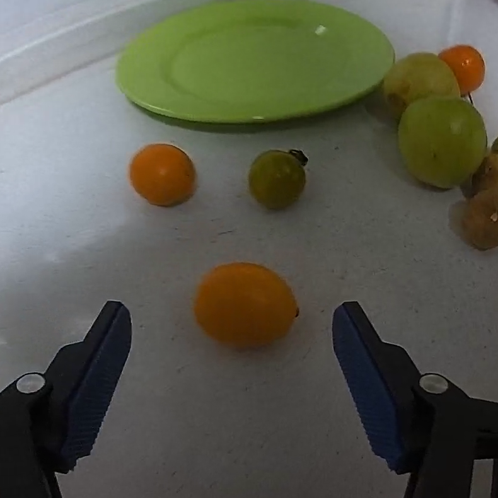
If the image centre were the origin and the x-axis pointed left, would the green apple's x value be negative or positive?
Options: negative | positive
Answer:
negative
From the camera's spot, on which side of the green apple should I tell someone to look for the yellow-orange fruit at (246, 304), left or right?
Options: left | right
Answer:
left
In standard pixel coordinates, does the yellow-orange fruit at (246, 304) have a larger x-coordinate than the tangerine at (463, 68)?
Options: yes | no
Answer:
no
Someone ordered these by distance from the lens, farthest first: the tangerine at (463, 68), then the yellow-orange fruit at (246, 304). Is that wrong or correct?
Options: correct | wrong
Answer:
correct
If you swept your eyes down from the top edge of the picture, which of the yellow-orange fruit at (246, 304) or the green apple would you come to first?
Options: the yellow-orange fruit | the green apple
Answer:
the green apple
